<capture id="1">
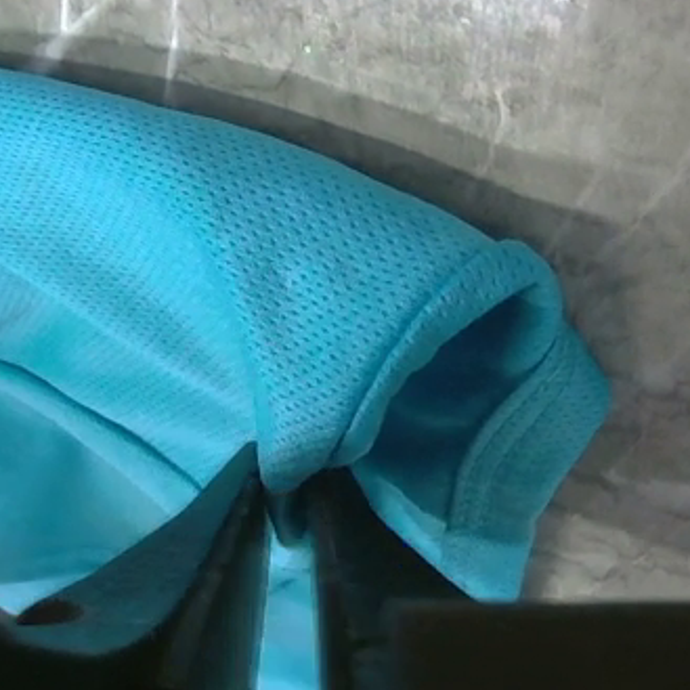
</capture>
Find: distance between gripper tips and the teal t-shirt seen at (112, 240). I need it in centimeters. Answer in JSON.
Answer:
{"result_cm": 5.0}
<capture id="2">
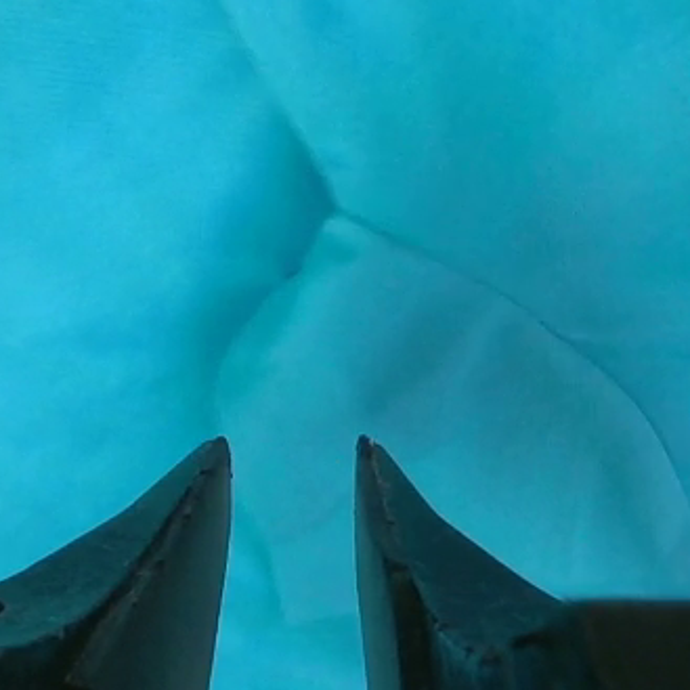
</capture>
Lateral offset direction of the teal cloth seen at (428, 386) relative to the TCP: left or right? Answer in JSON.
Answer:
{"result": "right"}
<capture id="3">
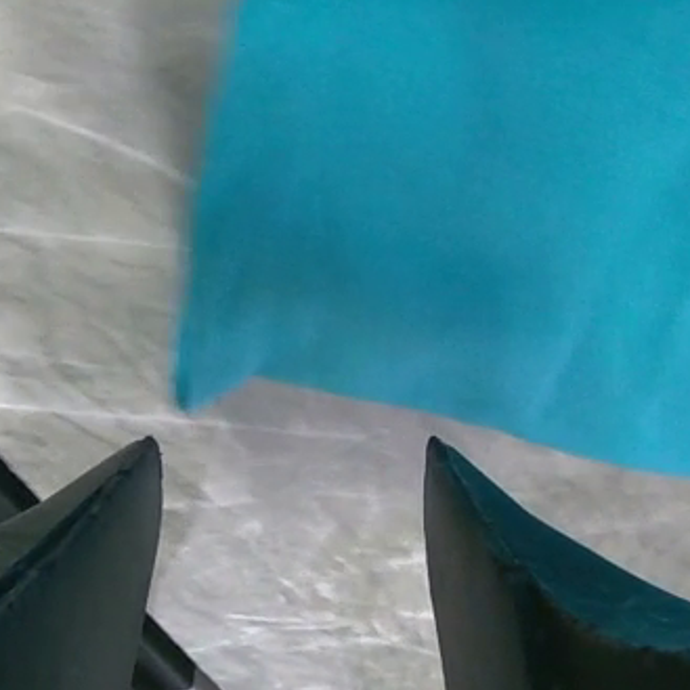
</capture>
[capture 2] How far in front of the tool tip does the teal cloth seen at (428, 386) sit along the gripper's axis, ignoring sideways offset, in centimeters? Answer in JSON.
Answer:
{"result_cm": 5.1}
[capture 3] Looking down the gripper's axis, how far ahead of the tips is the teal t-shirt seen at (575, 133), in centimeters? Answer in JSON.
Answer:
{"result_cm": 2.8}
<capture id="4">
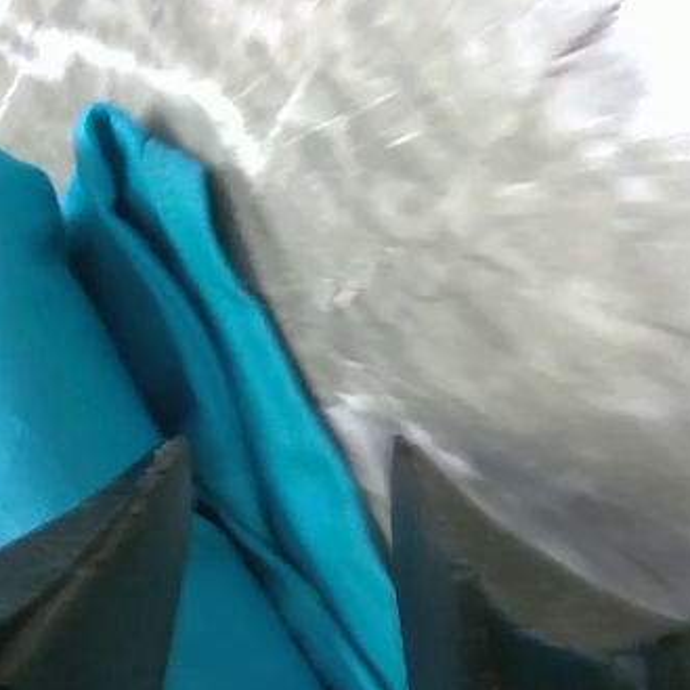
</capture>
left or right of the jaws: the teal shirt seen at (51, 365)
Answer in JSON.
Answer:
{"result": "left"}
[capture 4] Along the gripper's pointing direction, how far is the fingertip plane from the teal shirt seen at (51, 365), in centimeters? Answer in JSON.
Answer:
{"result_cm": 4.1}
